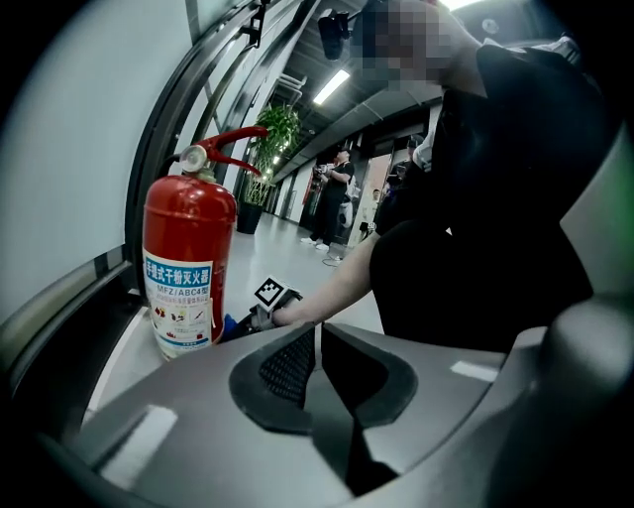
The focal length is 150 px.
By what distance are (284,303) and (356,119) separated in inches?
163.51

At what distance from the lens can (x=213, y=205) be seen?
151 mm

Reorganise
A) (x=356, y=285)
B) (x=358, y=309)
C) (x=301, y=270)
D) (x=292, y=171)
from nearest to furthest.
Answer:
(x=356, y=285), (x=358, y=309), (x=301, y=270), (x=292, y=171)

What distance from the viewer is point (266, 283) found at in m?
0.32

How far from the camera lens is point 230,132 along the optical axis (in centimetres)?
15.2

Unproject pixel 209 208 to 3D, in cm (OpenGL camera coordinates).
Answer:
(-12.2, 5.0, -14.7)

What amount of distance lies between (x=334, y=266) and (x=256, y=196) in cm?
139.7

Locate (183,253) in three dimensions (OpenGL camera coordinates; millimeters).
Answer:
(-147, -1, -134)

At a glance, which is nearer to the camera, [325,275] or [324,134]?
[325,275]

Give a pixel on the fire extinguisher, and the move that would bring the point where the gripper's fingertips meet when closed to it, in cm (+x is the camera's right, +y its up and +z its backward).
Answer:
[183,264], offset (-15.8, 4.0, -2.7)

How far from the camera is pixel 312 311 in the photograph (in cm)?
29.2

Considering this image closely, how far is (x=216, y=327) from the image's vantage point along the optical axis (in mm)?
199

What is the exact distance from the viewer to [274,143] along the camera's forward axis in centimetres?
158.9

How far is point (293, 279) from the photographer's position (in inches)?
38.84

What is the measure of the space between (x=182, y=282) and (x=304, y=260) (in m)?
1.33

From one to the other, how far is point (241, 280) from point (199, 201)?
72.6cm

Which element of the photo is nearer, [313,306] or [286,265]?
[313,306]

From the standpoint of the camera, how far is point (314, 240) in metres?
2.59
